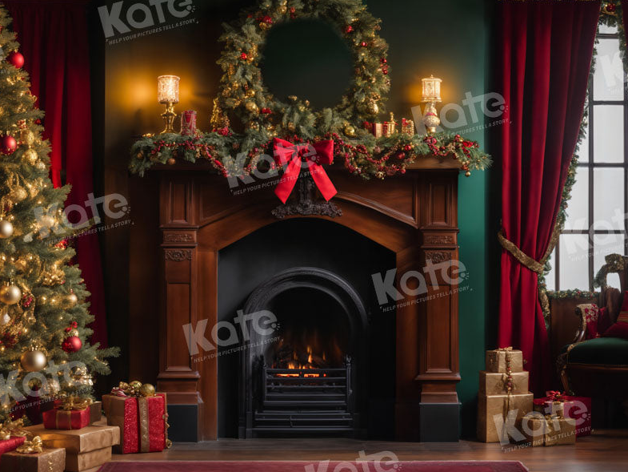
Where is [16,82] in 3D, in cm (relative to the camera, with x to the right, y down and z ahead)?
(-171, -88, 432)

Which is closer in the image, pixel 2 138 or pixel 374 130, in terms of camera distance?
pixel 2 138

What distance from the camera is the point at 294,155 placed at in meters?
4.76

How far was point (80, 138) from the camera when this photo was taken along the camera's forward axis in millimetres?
5345

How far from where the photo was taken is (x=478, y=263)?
5.23 metres

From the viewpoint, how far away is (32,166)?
14.4 feet

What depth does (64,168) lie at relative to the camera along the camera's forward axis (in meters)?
5.37

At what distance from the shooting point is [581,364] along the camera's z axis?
5.08m

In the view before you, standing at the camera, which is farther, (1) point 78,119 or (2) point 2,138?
(1) point 78,119

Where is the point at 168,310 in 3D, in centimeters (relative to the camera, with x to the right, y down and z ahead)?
(-95, 48, 491)

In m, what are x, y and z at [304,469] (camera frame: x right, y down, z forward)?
(-0.05, 1.27, 4.13)

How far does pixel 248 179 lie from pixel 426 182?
3.82ft

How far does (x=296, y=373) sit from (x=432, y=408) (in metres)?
0.93

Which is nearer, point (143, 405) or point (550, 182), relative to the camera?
point (143, 405)

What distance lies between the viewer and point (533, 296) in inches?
214

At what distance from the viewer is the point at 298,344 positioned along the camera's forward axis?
5252mm

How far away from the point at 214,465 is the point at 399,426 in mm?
1359

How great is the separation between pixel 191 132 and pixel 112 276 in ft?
3.86

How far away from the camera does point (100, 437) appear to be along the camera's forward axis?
4200 mm

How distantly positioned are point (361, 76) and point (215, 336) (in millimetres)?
1971

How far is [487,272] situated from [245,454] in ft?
7.20
